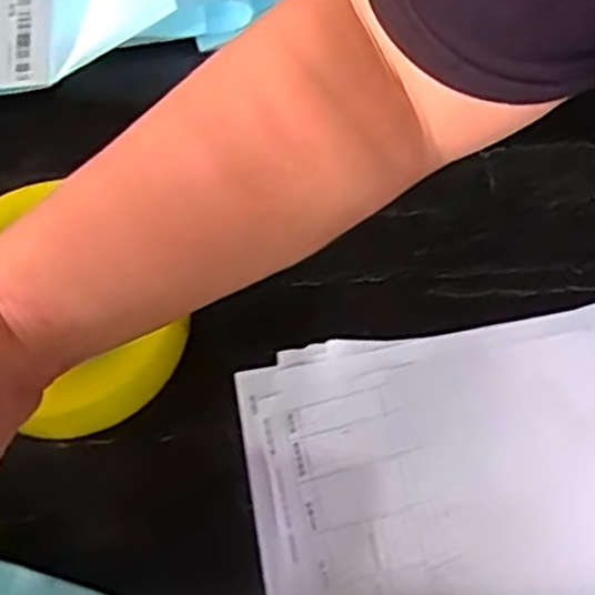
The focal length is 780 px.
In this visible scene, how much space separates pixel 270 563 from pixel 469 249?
200 millimetres

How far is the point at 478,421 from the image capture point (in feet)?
1.304

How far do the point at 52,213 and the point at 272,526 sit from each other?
18.3cm

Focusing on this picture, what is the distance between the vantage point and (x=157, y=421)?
1.352 ft

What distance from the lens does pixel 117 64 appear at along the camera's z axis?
19.32 inches

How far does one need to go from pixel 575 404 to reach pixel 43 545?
0.879ft

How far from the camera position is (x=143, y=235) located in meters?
0.308

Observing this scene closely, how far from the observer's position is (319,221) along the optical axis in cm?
34.0

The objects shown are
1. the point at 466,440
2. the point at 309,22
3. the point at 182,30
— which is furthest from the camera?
the point at 182,30

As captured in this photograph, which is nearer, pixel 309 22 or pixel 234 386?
pixel 309 22

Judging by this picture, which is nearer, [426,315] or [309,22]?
[309,22]

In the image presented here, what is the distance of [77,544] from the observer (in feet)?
1.269

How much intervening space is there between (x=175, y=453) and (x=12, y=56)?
278 millimetres

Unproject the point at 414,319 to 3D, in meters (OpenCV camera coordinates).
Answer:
(0.065, 0.011, 0.431)

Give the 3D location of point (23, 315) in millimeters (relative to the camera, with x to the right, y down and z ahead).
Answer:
(-102, 6, 298)

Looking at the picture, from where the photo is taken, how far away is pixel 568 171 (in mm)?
462

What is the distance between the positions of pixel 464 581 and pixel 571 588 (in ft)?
0.161

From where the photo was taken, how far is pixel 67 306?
30.4cm

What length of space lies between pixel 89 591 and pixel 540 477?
217mm

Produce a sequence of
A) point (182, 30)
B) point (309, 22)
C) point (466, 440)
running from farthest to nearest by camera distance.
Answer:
point (182, 30) → point (466, 440) → point (309, 22)

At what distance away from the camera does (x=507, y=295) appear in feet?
1.426

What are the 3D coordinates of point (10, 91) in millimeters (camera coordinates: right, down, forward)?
(-182, -132, 493)
